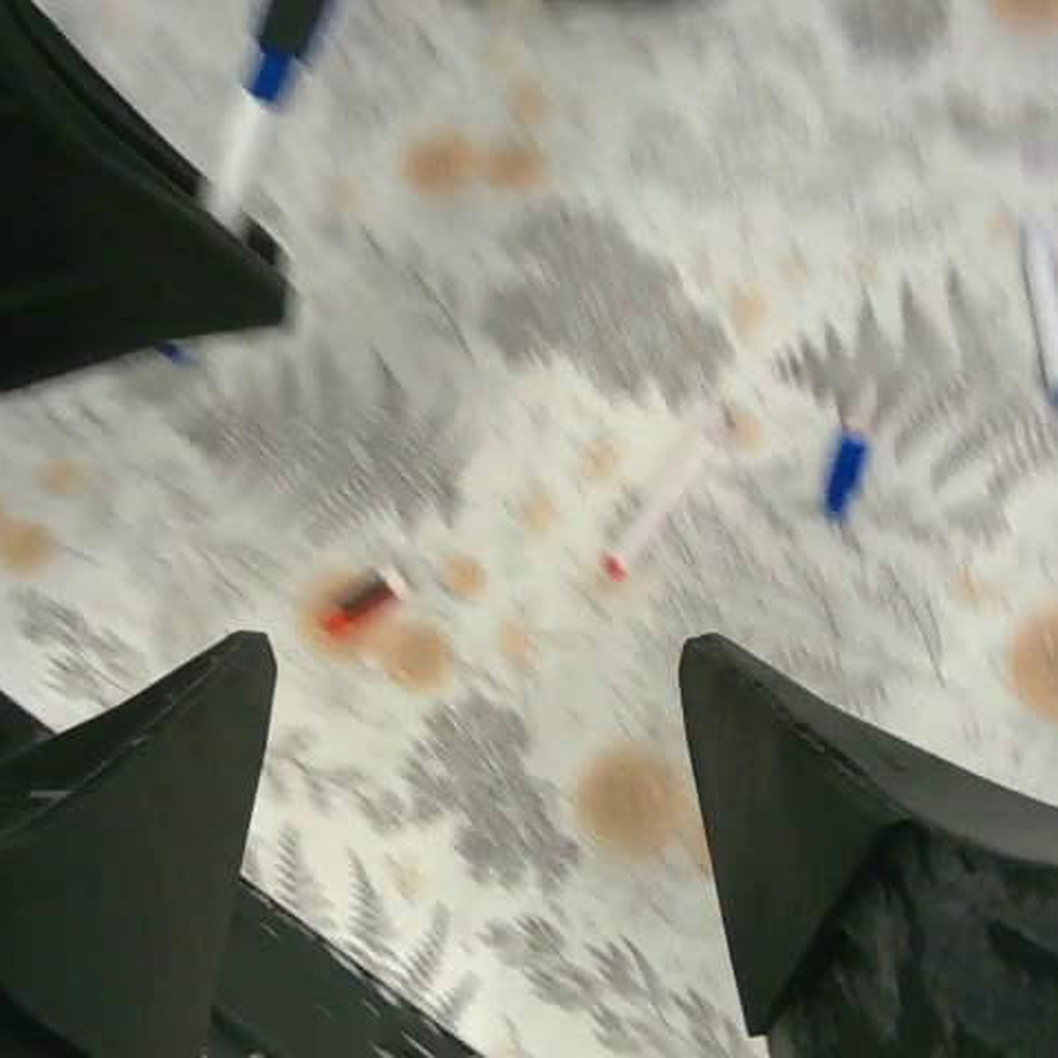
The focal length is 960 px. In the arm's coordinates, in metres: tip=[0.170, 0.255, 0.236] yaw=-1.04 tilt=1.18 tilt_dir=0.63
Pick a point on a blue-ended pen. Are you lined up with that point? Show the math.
Blue-ended pen: pixel (267, 93)
Where the gripper would land if lowered vertically: (624, 760)
Offset right in the image ≈ -0.047 m
Offset up in the image ≈ 0.121 m
Image right, in the arm's axes = (cos(yaw), sin(yaw)) = (cos(-1.04), sin(-1.04)) = (0.506, -0.862)
Image up, in the arm's axes = (-sin(yaw), cos(yaw)) = (0.862, 0.506)
Move = offset right × image right + offset up × image up = -0.047 × (0.506, -0.862) + 0.121 × (0.862, 0.506) = (0.081, 0.102) m
Target = tip + move = (0.170, 0.255) + (0.081, 0.102) = (0.251, 0.357) m
Distance to move = √(0.081² + 0.102²) = 0.130 m
Lined up (within 0.02 m)? 0.130 ≥ 0.02, so no
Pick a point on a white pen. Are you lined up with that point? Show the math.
White pen: pixel (1039, 265)
Where the gripper would land if lowered vertically: (624, 760)
Offset right in the image ≈ 0.181 m
Offset up in the image ≈ 0.200 m
Image right, in the arm's axes = (cos(yaw), sin(yaw)) = (cos(-1.04), sin(-1.04)) = (0.506, -0.862)
Image up, in the arm's axes = (-sin(yaw), cos(yaw)) = (0.862, 0.506)
Move = offset right × image right + offset up × image up = 0.181 × (0.506, -0.862) + 0.200 × (0.862, 0.506) = (0.264, -0.055) m
Target = tip + move = (0.170, 0.255) + (0.264, -0.055) = (0.434, 0.200) m
Distance to move = √(0.264² + (-0.055)²) = 0.270 m
Lined up (within 0.02 m)? 0.270 ≥ 0.02, so no
